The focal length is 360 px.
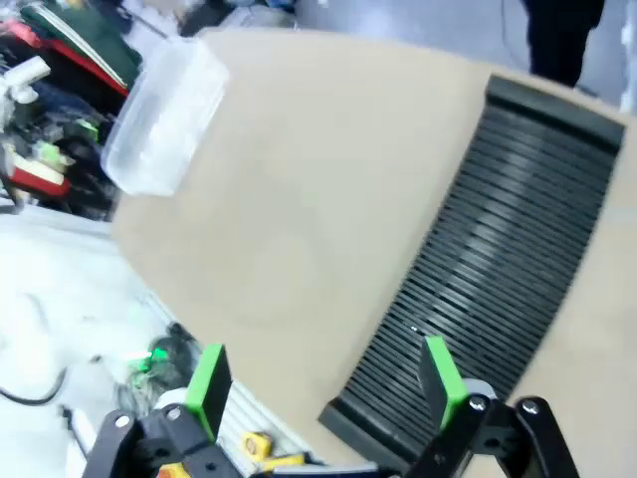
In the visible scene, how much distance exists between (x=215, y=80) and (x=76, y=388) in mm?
1205

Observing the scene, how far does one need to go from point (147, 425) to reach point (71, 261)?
6.489 ft

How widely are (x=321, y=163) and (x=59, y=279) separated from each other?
1.781m

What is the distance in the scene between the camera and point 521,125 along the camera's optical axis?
363mm

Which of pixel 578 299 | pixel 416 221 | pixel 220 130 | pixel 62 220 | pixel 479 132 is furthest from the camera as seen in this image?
pixel 62 220

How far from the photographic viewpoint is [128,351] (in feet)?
2.682

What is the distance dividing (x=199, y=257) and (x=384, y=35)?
1482mm

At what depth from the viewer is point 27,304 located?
0.633m

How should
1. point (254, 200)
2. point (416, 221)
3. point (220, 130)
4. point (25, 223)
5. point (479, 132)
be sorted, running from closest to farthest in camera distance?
point (479, 132)
point (416, 221)
point (254, 200)
point (220, 130)
point (25, 223)

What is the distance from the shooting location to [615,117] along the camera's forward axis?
0.313 metres

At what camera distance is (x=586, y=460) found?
0.267 metres

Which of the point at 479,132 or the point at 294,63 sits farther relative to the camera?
the point at 294,63

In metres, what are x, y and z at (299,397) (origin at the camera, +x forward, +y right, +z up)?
(0.486, -0.029, -0.218)

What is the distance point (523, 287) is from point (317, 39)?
0.531 metres

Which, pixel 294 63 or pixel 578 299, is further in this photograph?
pixel 294 63

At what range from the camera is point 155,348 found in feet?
2.793

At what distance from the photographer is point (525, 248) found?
1.146 ft

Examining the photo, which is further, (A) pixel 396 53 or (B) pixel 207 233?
(B) pixel 207 233

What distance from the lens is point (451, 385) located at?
112 millimetres

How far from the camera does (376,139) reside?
1.596 ft

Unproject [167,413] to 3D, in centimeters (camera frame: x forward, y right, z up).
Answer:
(10.1, -4.9, -5.4)

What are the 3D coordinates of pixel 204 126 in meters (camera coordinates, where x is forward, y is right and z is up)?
(0.684, -0.236, 0.246)

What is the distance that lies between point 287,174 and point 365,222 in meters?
0.162
